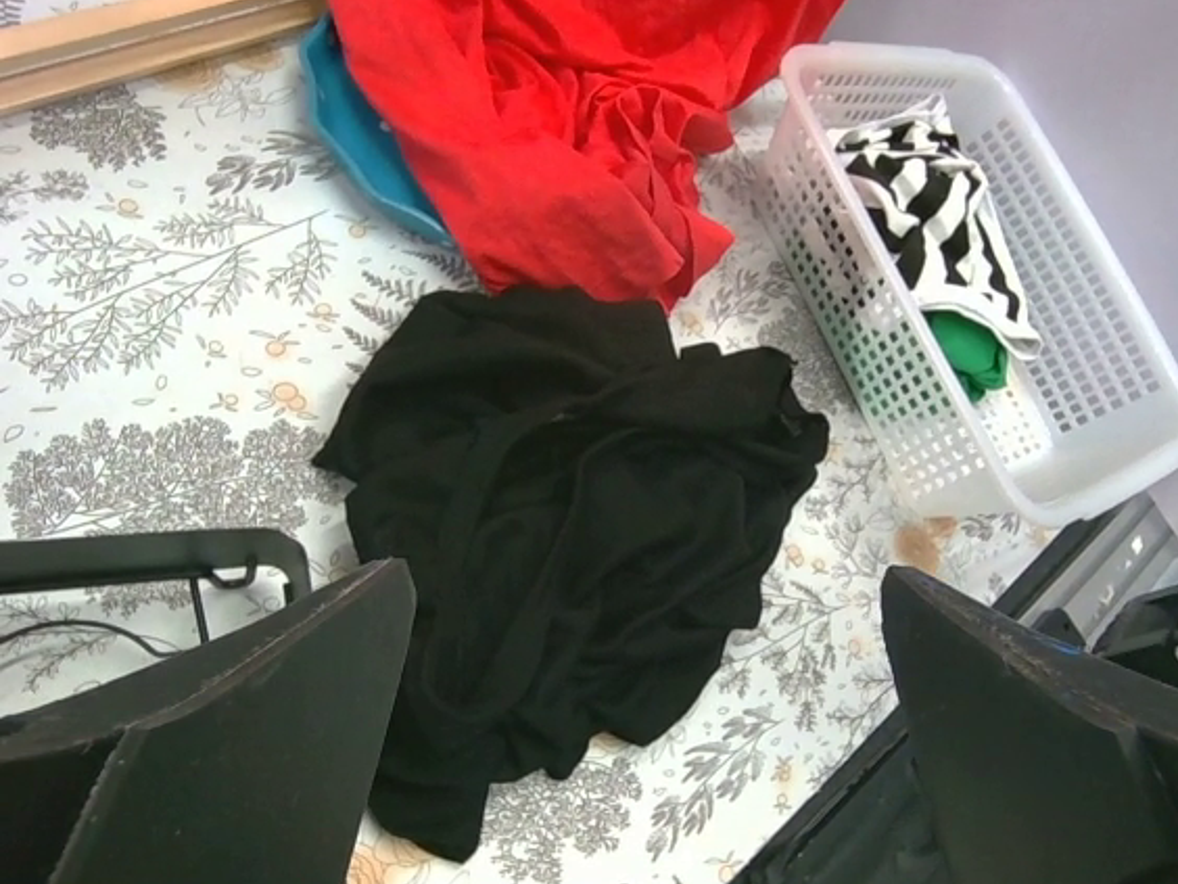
Operator: If the camera pans steadily, which direction, right or left, keeps the striped garment located at column 922, row 193 in view the longest?
Options: left | right
Robot: right
Operator: After a quarter turn to the left, which edge would the white basket located at column 1093, row 419 be closer to, the bottom or top?
Options: top | bottom
Robot: top
